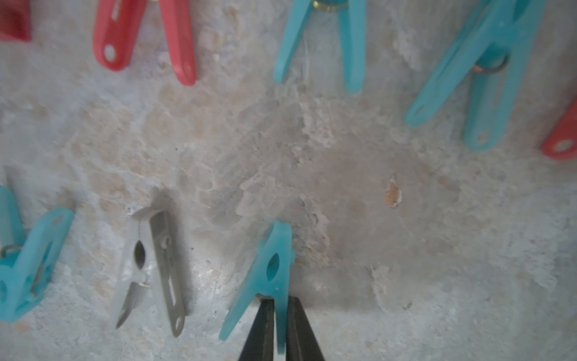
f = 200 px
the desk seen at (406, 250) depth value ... 9.3 cm
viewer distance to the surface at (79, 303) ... 10.2 cm
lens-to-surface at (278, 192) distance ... 8.8 cm
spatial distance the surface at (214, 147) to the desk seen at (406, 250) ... 9.6 cm
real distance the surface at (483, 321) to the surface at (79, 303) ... 20.5 cm
